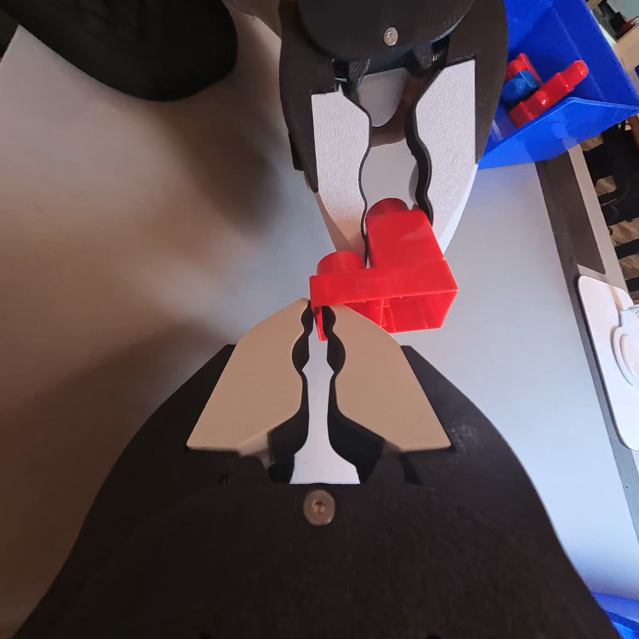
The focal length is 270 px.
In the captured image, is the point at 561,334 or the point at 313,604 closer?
the point at 313,604

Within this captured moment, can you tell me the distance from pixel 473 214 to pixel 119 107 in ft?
1.094

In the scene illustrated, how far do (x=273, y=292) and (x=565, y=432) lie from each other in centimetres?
33.0

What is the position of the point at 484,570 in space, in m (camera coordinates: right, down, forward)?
(0.026, 0.040, 0.042)

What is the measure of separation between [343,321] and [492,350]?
0.222 metres

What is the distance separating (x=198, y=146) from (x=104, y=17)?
7.8 cm

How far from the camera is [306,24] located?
111 mm

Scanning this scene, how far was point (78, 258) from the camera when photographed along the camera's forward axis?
0.455ft

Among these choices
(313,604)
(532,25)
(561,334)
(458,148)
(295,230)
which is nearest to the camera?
(313,604)

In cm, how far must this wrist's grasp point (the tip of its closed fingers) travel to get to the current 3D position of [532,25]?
60.4

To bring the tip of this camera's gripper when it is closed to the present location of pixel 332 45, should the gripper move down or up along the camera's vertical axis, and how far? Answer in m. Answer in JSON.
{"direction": "up", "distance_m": 0.107}

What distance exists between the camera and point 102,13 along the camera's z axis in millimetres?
158

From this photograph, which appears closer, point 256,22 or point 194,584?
point 194,584

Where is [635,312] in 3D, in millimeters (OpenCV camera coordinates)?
(458, -10, 389)

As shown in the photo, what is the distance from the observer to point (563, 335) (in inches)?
12.81

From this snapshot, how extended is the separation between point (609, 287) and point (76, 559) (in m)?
0.612

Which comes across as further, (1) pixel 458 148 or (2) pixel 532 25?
(2) pixel 532 25

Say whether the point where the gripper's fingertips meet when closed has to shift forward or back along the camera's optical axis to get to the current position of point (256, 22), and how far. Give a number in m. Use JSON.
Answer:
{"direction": "forward", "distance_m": 0.093}

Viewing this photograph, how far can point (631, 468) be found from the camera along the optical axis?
0.314 meters

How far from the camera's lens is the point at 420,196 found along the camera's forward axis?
0.463 ft

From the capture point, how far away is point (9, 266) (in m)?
0.126

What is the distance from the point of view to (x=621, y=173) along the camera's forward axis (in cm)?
134.9

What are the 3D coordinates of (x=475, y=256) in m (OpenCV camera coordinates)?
(0.167, -0.068, 0.288)

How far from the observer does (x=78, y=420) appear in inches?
4.84

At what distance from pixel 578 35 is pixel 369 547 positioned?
2.166ft

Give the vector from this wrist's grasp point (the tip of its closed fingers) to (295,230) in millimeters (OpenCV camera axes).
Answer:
(-18, -58, 55)

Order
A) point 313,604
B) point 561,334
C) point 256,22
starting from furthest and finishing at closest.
point 561,334
point 256,22
point 313,604
